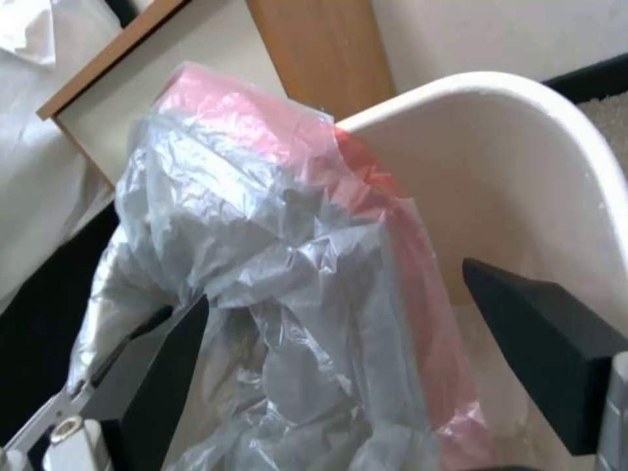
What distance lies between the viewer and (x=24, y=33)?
0.493 metres

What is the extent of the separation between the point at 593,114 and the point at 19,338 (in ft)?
3.063

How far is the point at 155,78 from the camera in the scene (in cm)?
35.7

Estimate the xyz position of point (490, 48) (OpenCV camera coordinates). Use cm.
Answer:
(30.1, -24.0, 54.0)

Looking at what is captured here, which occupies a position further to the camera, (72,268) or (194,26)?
(72,268)

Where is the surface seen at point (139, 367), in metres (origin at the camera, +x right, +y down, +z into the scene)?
(-0.047, 0.026, 0.083)

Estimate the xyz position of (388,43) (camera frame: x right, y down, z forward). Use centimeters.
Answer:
(13.4, -26.5, 58.2)

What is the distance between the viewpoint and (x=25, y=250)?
46.5 centimetres

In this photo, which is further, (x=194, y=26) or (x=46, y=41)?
(x=46, y=41)

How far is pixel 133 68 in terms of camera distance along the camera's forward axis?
0.356 meters

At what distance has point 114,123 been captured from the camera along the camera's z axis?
1.391ft

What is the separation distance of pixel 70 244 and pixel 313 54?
1.499ft

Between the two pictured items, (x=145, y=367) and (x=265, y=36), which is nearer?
(x=145, y=367)

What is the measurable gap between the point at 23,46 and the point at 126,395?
634mm

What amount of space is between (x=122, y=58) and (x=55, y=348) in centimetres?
37.5

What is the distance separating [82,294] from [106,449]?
1.895 ft

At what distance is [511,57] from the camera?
0.539 meters

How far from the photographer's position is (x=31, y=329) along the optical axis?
0.470 meters

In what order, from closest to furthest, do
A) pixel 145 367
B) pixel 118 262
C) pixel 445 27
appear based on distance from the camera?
pixel 145 367 < pixel 118 262 < pixel 445 27

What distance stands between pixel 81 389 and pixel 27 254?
16.11 inches

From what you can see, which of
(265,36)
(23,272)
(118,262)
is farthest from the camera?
(23,272)

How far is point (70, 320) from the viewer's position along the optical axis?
0.515 m

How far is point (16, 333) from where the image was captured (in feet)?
1.494
